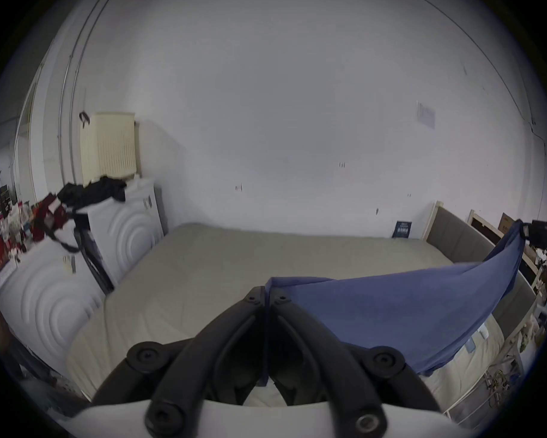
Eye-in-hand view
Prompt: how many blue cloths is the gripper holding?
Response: It's holding one blue cloth.

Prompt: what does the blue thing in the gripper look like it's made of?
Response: It looks like thin woven fabric.

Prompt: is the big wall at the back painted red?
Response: No, it's whitish grey.

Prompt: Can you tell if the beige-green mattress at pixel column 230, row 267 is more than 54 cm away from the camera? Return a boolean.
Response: true

